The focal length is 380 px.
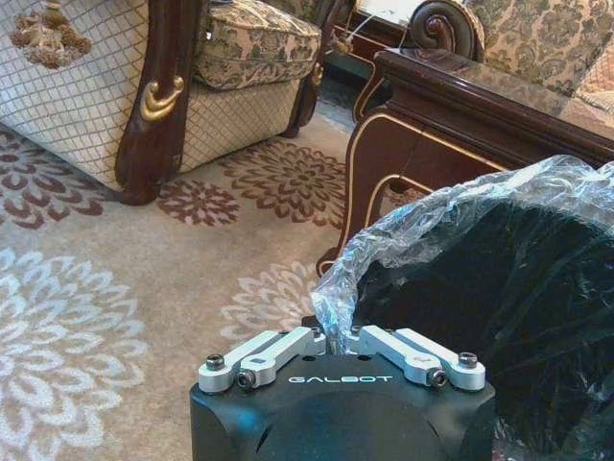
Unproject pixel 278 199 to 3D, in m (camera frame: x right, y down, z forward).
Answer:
(-0.092, -0.112, 1.161)

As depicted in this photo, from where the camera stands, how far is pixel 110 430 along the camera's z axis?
1.694 ft

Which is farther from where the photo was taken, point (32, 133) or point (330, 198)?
point (330, 198)

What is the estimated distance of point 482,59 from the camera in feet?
5.571

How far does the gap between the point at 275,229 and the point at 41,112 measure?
595 mm

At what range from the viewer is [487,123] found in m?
0.621

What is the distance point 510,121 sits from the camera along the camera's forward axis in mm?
593

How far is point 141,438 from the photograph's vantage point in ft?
1.710

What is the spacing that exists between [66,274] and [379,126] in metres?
0.650

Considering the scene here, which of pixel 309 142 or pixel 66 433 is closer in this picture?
pixel 66 433

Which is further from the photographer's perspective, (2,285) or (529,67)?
(529,67)

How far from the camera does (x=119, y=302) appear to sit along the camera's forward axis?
690 millimetres

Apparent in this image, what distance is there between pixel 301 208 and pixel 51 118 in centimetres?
66.3

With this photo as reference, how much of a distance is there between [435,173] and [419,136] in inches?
2.92

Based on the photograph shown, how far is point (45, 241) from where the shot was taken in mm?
749

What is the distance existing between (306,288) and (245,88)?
2.007 ft

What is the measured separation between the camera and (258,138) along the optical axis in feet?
4.353

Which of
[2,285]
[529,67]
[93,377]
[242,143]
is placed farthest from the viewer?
[529,67]

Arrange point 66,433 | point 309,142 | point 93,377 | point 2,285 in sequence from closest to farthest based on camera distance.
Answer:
point 66,433, point 93,377, point 2,285, point 309,142

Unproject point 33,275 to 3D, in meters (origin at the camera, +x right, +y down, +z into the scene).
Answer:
(-0.499, 0.071, 0.679)

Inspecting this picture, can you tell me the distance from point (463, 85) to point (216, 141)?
720 mm

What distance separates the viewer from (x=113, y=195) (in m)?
0.931

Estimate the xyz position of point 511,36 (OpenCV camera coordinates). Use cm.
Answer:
(108.9, -107.0, 200.8)
